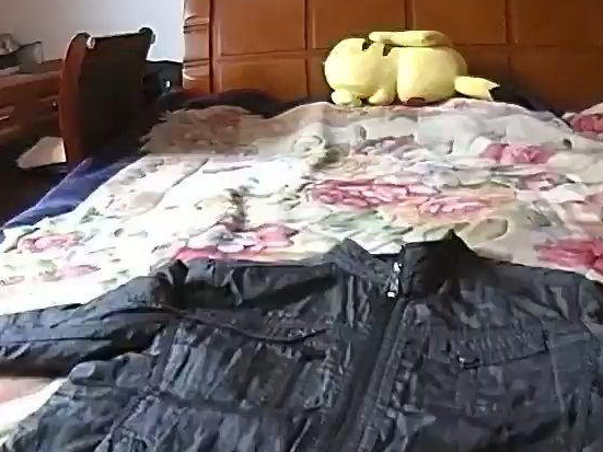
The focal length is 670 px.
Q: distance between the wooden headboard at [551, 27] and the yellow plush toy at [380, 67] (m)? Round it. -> 0.6m
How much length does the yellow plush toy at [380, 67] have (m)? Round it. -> 0.4m
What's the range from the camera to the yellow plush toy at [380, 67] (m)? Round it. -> 1.7m
